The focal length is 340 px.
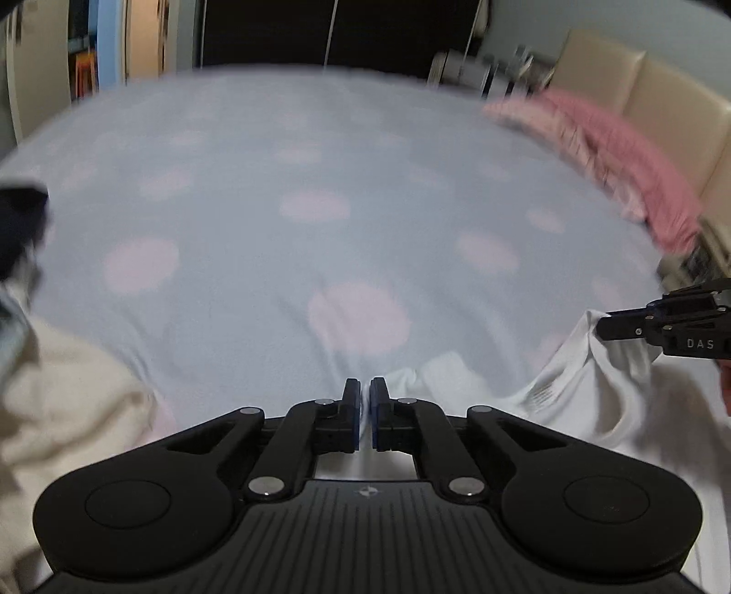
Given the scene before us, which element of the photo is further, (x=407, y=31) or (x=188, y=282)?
(x=407, y=31)

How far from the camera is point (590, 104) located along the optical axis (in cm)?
73.3

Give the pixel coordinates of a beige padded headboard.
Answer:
(663, 96)

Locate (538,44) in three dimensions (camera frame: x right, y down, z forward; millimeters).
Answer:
(917, -1392, 1237)

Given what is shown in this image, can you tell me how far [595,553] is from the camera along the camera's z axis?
1.39 inches

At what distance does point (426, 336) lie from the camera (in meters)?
0.24

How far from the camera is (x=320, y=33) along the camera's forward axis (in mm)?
1405

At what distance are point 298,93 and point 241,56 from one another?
4.010ft

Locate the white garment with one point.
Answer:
(590,393)

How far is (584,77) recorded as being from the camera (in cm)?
99.6

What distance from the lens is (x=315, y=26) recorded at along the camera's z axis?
1368mm

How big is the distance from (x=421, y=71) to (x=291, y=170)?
6.114ft

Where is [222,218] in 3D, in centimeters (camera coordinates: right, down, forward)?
(-13.5, -8.2, 29.4)

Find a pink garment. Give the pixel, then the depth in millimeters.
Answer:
(617, 151), 645 millimeters

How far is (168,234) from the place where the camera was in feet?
0.87

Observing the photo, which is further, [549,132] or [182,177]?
[549,132]

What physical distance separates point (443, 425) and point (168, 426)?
0.15 metres

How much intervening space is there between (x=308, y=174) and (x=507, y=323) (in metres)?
0.28

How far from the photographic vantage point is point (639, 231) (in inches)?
21.39

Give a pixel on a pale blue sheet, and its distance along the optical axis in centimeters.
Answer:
(320, 160), 41.1 centimeters

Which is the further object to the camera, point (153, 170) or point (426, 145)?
point (426, 145)
